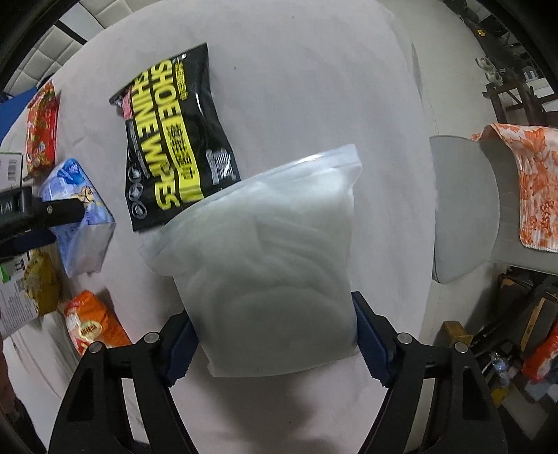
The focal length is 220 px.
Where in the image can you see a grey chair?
[464, 210]

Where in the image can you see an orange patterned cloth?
[530,182]

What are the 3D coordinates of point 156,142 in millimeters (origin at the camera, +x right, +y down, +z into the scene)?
(-69, -54, 100)

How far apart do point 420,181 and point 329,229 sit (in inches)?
3.29

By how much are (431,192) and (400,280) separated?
0.209 feet

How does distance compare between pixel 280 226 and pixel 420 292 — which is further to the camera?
pixel 420 292

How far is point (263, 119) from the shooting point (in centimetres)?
10.7

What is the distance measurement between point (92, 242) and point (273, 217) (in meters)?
0.144

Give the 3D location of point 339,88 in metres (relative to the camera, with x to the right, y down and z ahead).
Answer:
(0.039, -0.091, 0.106)

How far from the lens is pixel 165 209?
11.1 cm

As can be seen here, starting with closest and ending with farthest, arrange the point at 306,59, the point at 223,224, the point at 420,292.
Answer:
the point at 223,224
the point at 306,59
the point at 420,292

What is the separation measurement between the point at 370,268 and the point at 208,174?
0.361ft

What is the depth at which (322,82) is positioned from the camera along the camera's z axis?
0.105m

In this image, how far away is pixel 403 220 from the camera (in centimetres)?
11.8

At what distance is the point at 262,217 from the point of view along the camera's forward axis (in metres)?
0.081

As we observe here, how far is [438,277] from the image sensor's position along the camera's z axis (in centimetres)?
45.5

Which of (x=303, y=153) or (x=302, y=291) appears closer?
(x=302, y=291)

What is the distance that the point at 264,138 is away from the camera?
10.9 cm

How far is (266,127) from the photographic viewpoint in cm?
10.8
